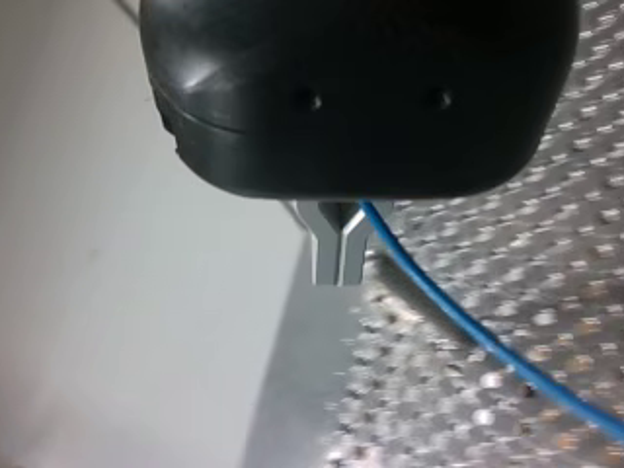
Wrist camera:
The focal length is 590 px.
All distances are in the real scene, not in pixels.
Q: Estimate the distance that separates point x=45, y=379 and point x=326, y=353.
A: Approx. 119 cm.
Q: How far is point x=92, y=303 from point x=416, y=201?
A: Approx. 116 cm.
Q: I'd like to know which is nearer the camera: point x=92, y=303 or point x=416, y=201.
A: Point x=416, y=201.
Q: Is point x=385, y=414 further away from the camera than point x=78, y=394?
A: Nope.
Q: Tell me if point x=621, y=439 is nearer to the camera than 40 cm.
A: Yep.
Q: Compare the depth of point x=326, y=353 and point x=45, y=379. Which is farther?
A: Point x=45, y=379.
